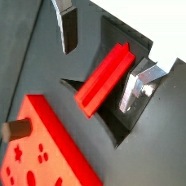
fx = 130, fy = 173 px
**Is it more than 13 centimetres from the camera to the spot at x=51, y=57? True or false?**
True.

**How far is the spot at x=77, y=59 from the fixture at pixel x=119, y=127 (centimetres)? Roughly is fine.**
Around 15 centimetres.

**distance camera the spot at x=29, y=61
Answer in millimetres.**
It's roughly 371 millimetres from the lens.

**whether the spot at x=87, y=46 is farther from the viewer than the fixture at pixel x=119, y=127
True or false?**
True.

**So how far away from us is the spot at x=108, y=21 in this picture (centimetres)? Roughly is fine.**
Depth: 21 centimetres.

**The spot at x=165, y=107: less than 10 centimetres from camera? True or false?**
False.

